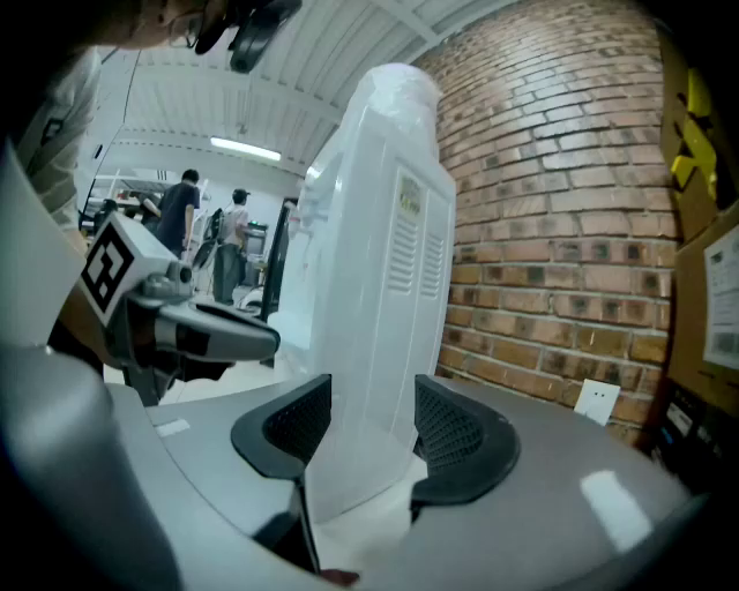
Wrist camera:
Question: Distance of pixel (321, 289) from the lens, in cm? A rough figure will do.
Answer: Somewhere near 20 centimetres.

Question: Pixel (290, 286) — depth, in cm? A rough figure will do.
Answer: Pixel (290, 286) sits about 40 centimetres away.

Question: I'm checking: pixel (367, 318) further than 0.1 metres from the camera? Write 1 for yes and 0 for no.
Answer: 1

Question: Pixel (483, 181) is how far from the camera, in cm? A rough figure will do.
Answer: Around 42 centimetres.

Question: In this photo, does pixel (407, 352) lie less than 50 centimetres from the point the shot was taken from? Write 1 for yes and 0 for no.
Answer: 1

